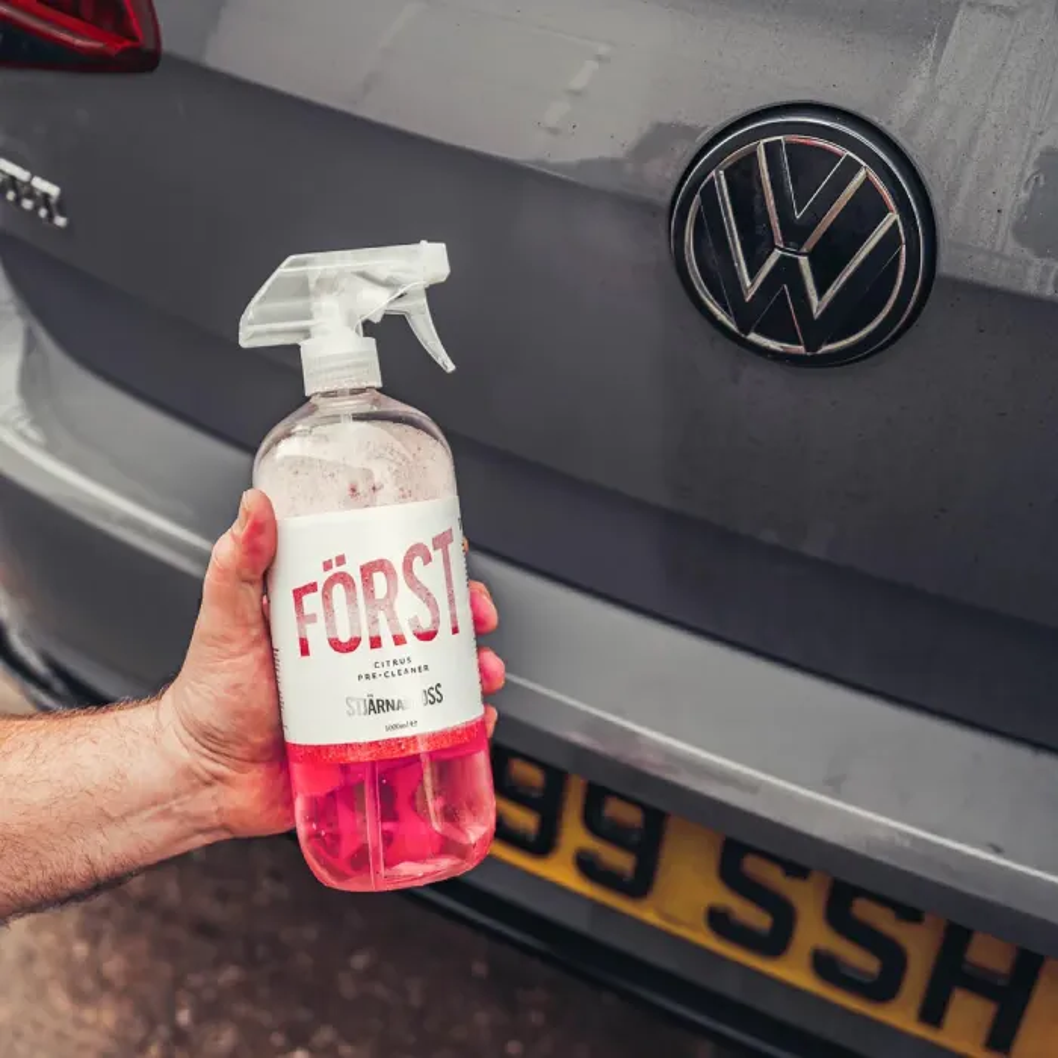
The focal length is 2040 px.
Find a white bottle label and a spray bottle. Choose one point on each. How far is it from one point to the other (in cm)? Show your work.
White bottle label: pixel (372, 623), depth ≈ 86.3 cm
Spray bottle: pixel (371, 587), depth ≈ 85.9 cm
Gap in the image plane ≈ 1.5 cm
Depth gap = 86.3 - 85.9 = 0.4 cm
Straight-line distance = √(gap in the image plane² + depth gap²) = √(1.5² + 0.4²) = 1.6 cm
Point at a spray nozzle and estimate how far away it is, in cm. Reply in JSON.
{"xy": [345, 309], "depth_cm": 88.0}
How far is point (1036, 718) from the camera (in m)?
0.908
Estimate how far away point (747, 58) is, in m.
0.837
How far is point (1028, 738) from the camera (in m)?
0.914
